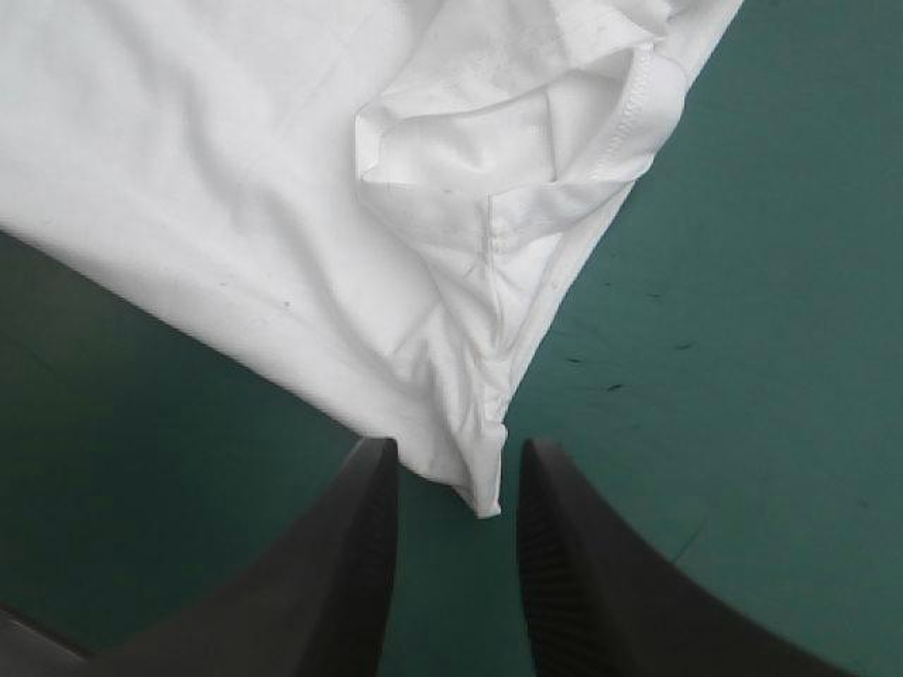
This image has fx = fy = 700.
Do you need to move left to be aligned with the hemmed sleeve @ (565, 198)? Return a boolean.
false

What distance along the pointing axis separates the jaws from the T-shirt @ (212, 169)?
about 19.6cm

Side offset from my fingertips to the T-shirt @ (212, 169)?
10.3cm left

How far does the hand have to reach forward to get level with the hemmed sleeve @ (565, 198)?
about 16.4cm

